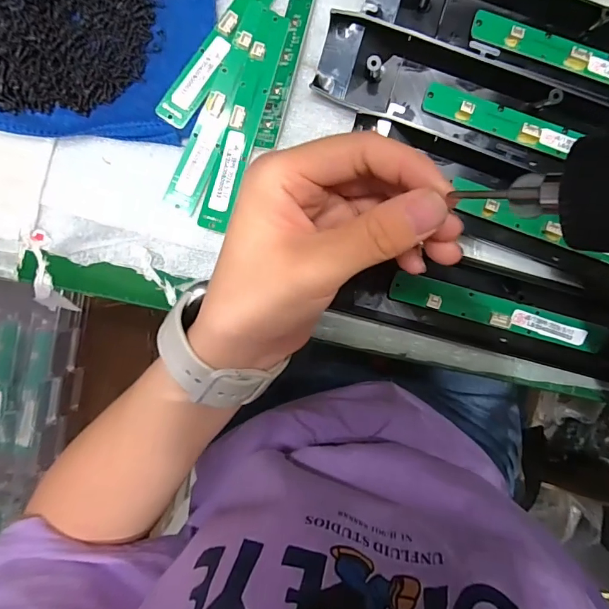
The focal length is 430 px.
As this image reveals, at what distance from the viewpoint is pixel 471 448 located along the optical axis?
0.412 meters

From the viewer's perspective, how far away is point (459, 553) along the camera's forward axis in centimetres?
23.4

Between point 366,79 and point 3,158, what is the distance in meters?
0.224

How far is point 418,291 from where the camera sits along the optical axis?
0.839ft

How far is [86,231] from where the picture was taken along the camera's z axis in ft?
0.933

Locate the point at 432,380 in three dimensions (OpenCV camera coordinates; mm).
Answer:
(156, 89, 497)

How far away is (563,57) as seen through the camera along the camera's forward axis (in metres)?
0.232

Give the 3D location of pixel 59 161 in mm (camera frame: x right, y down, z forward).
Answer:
(-146, -90, 279)

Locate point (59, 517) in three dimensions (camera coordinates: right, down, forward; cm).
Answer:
(-14.0, 12.3, 29.1)

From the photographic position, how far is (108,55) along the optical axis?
26.4 centimetres

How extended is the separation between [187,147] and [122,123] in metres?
0.041

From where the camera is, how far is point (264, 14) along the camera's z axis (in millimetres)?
254

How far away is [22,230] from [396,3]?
0.268 m

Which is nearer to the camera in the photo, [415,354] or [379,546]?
[379,546]

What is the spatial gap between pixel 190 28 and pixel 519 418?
51.3cm

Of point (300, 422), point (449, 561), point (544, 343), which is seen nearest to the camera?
point (449, 561)

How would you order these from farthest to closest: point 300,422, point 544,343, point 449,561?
1. point 300,422
2. point 544,343
3. point 449,561

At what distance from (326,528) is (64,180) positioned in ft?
0.835

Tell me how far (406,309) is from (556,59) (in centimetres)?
18.6

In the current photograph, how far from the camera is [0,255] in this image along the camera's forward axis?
290mm

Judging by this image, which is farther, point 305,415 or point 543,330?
point 305,415

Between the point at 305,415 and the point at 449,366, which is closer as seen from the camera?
the point at 449,366

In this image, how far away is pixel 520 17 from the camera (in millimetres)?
233
